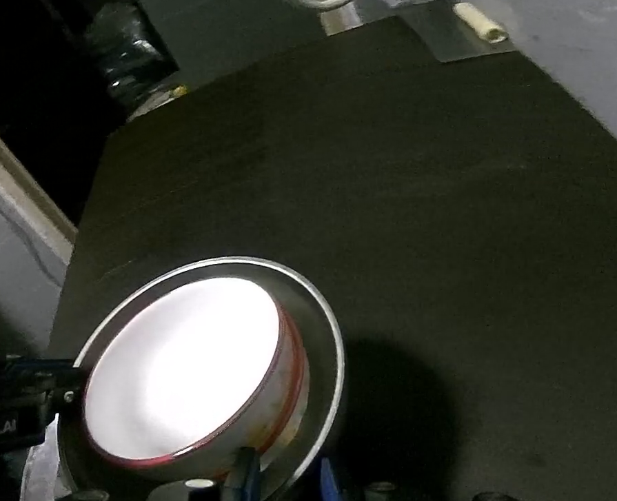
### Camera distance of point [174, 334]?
Close to 18.6 cm.

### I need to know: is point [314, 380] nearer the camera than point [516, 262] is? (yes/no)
Yes

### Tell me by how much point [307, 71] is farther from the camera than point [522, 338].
Depth difference is 31.0 cm.

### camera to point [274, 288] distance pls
Estimated at 18.8 cm.

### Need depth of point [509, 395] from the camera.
It's roughly 22.9 cm from the lens.

